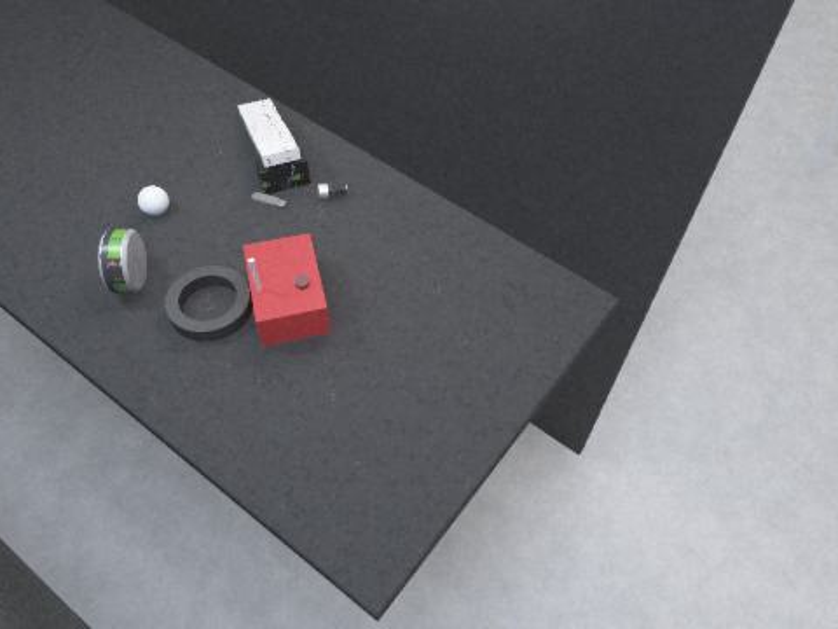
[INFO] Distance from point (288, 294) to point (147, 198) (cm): 28.9
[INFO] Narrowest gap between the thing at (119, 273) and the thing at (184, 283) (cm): 4.1
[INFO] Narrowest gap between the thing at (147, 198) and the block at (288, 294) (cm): 16.9
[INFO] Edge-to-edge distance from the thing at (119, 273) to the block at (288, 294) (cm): 14.2
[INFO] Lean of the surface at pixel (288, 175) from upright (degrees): 1
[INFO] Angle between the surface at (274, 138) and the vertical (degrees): 74
